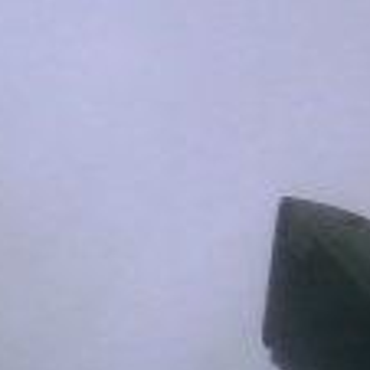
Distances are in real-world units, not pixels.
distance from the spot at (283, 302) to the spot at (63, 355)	0.137 meters.
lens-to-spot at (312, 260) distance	0.099 meters.
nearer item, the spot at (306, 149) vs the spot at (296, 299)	The spot at (296, 299).
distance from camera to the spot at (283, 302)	0.106 meters.
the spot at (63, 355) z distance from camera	0.227 meters.
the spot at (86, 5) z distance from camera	0.284 meters.
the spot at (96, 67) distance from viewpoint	0.275 meters.
